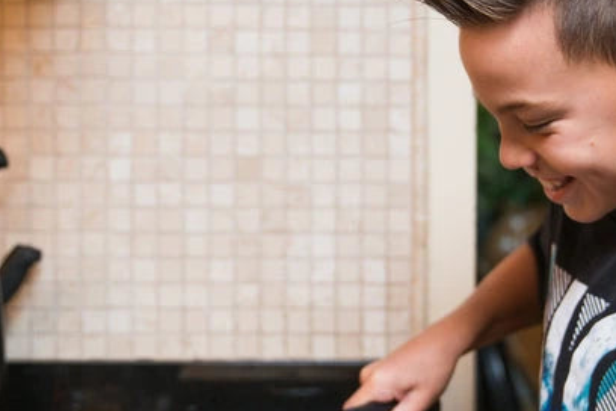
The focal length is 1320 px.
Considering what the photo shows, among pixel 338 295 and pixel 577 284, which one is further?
pixel 338 295

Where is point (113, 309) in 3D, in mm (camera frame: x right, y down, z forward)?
(-230, 123, 1574)

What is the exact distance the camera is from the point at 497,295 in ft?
4.40

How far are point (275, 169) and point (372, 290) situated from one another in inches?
7.2

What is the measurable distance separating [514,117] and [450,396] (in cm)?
67

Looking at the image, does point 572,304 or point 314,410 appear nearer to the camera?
point 572,304

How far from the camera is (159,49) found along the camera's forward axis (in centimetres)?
156

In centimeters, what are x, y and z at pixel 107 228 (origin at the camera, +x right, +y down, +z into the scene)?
(-24, 3, 157)

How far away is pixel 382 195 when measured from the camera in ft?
5.11

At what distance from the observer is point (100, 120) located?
1.57 metres

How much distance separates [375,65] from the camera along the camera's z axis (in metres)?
1.55

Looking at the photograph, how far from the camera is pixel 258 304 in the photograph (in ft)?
5.15

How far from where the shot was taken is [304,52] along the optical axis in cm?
155

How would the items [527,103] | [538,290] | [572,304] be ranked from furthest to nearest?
[538,290]
[572,304]
[527,103]

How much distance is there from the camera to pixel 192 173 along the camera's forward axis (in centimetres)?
157

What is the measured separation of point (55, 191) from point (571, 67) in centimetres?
81

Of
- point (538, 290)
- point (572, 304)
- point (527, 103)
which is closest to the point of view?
point (527, 103)

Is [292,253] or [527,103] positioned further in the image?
[292,253]

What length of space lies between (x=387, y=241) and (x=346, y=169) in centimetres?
10

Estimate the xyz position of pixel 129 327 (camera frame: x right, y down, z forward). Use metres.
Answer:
(-0.21, 0.14, 1.57)

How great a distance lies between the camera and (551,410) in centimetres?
114

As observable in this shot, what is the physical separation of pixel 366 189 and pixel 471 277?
16 centimetres

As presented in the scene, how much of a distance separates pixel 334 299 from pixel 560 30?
70 cm
